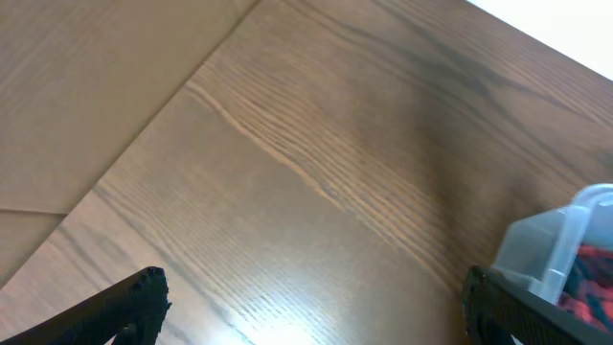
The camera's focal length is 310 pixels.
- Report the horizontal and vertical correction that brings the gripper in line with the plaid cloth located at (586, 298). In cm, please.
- Right 23.1 centimetres, down 13.3 centimetres
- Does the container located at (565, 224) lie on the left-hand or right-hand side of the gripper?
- Right
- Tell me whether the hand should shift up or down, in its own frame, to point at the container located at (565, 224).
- Down
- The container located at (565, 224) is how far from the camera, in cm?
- 24.7 centimetres
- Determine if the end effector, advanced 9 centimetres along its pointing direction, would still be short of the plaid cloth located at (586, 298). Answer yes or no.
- Yes
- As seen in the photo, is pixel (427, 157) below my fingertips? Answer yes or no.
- No
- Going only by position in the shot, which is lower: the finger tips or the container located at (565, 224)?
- The finger tips
